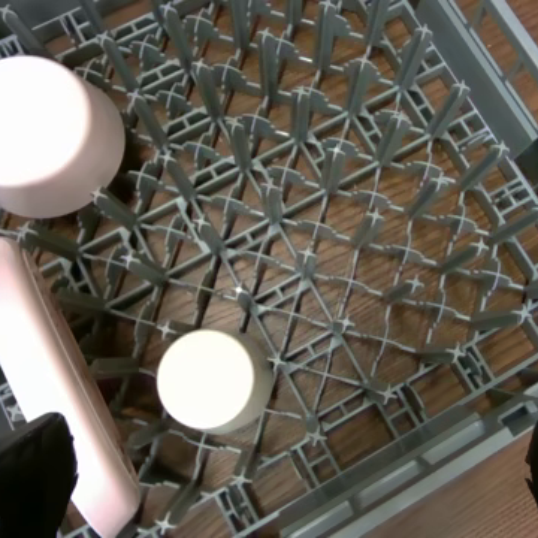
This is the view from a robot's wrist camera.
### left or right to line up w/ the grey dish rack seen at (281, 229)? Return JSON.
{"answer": "left"}

